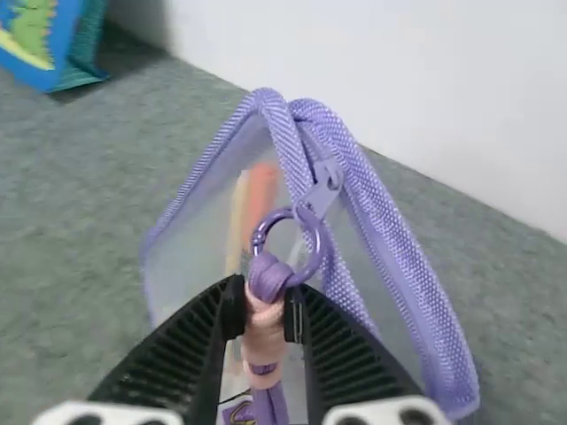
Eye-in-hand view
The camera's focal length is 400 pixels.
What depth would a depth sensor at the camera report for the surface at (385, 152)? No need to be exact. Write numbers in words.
forty-five centimetres
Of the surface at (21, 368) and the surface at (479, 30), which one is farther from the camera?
the surface at (479, 30)
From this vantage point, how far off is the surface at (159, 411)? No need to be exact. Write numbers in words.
seven centimetres
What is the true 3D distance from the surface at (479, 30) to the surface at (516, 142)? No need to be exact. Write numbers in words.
eleven centimetres
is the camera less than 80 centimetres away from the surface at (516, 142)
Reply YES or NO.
YES
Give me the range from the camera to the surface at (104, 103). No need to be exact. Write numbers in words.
forty-five centimetres
